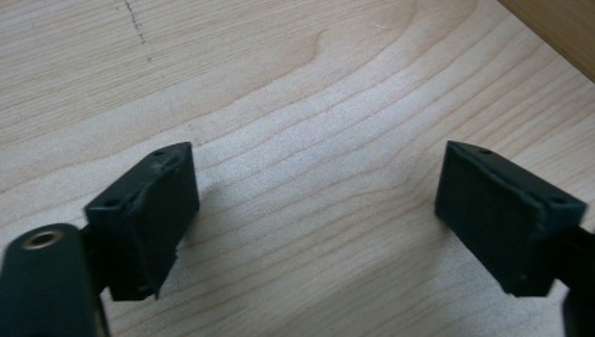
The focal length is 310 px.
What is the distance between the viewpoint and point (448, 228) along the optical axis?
9.8 centimetres

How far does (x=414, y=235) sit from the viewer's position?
97 millimetres

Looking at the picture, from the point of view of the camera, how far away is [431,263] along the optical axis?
0.306 feet

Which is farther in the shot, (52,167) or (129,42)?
(129,42)

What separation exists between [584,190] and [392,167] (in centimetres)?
6.6

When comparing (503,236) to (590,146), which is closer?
(503,236)

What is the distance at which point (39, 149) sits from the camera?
0.350 feet

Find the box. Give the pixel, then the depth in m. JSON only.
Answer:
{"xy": [553, 27], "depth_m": 0.126}

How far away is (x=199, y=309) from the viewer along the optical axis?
8.7cm

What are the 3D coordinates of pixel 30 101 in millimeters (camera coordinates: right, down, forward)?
(-102, -25, 115)

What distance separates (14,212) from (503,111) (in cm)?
17.5

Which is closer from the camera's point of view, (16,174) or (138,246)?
(138,246)

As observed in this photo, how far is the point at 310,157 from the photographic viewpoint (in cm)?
10.7

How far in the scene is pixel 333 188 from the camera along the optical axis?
103 millimetres

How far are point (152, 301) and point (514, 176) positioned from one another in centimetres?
9.9

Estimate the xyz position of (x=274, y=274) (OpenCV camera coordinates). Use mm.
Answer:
(-7, 32, 91)

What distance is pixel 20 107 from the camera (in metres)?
0.11

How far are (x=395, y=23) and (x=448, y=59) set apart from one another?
0.03 m
